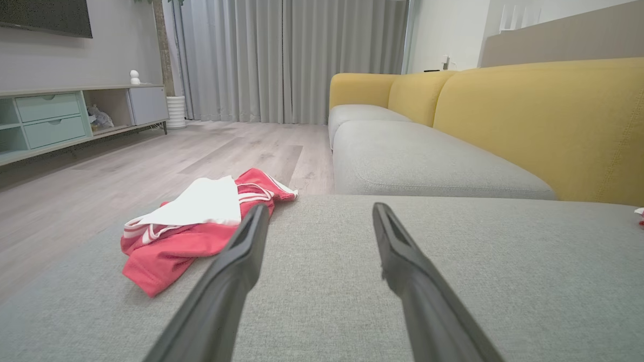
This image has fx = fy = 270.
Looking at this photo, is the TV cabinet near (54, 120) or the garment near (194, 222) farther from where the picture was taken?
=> The TV cabinet.
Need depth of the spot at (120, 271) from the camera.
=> 276 mm.
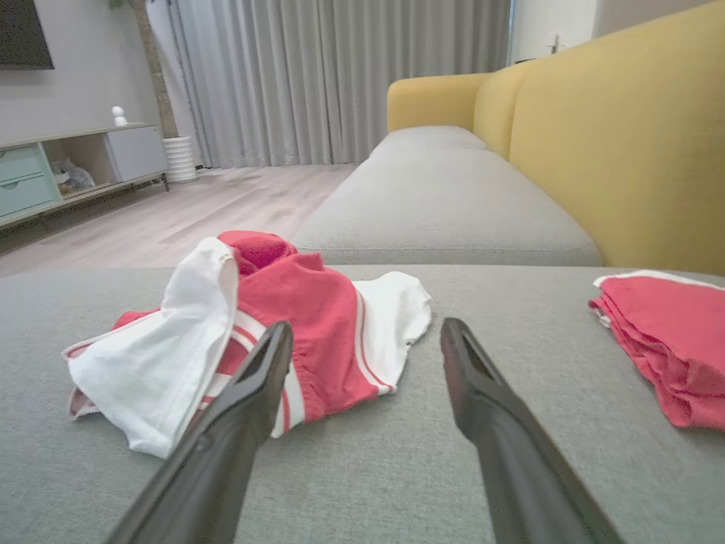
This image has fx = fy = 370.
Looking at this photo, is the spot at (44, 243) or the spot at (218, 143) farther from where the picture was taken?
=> The spot at (218, 143).
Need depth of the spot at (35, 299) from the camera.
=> 419 mm.
